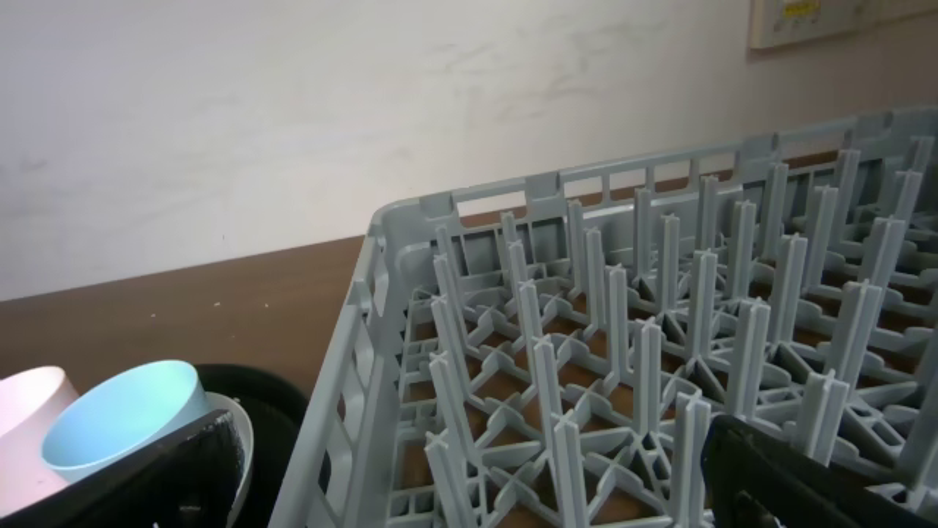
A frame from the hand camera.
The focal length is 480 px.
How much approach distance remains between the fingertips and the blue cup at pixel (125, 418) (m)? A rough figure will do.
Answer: 0.14 m
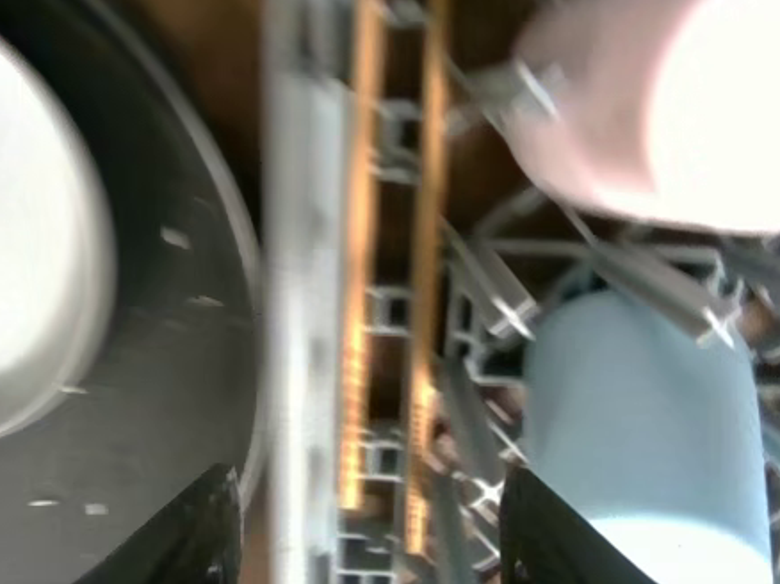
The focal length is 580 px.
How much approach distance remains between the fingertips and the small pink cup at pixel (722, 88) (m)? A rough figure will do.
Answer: 0.05 m
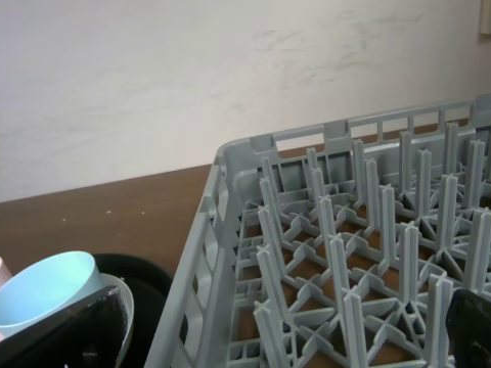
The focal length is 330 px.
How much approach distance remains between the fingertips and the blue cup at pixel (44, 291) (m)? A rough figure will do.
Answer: 0.14 m
